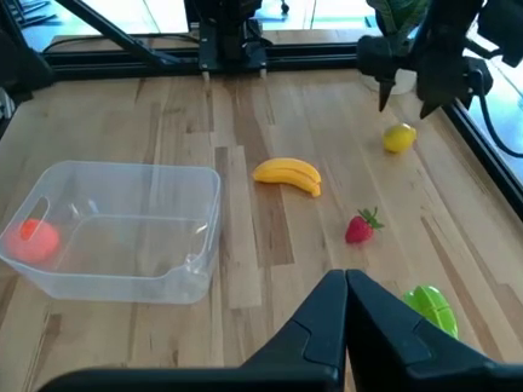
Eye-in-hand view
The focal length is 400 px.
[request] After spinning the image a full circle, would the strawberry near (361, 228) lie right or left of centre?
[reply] right
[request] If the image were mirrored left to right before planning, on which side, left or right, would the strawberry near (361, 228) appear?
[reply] left
